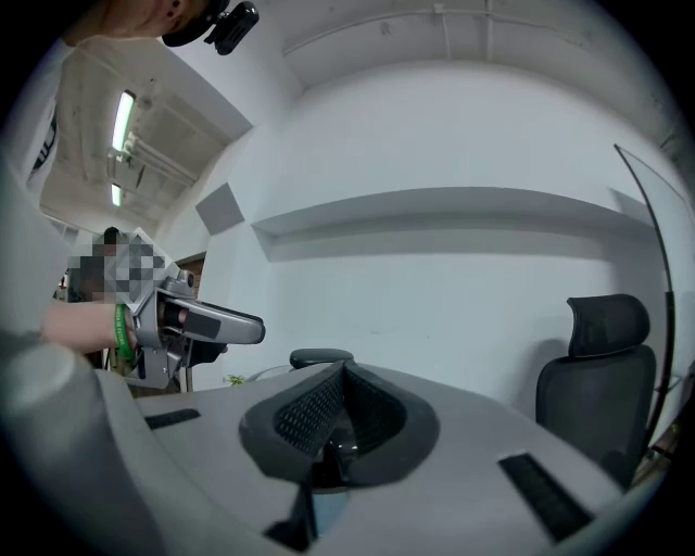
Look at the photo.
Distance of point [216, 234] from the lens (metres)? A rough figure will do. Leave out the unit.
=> 0.77
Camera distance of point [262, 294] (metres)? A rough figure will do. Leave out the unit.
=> 0.76
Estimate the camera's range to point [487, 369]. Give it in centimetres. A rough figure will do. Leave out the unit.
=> 38
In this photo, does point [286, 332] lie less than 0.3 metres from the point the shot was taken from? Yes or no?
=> No
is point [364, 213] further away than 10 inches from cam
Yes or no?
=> Yes
